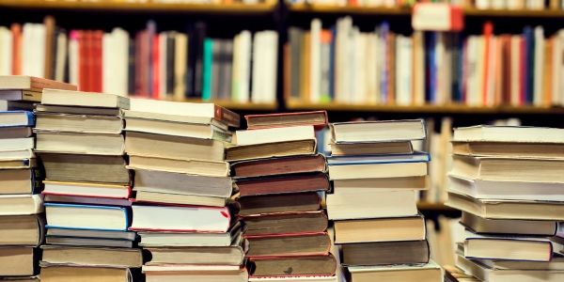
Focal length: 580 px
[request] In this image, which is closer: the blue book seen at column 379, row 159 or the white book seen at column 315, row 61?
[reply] The nearer one is the blue book.
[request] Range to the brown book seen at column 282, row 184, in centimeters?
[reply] The brown book seen at column 282, row 184 sits about 86.3 cm away.
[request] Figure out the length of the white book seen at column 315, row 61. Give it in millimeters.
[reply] My estimate is 221 mm.
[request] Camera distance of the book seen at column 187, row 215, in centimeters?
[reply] 85.6 cm, roughly.
